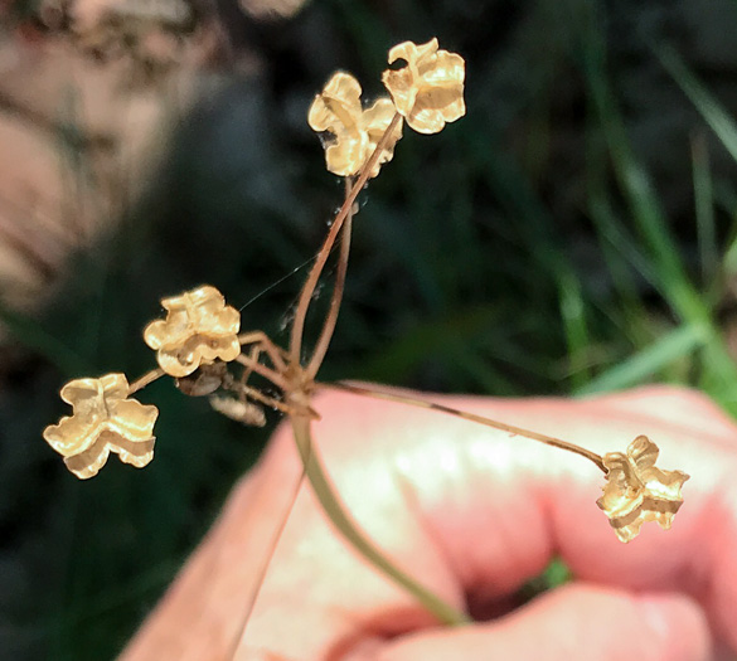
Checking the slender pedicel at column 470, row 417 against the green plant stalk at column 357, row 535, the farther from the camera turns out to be the green plant stalk.
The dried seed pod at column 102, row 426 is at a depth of 13 centimetres.
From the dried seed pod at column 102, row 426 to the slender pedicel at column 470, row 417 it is 4 centimetres.
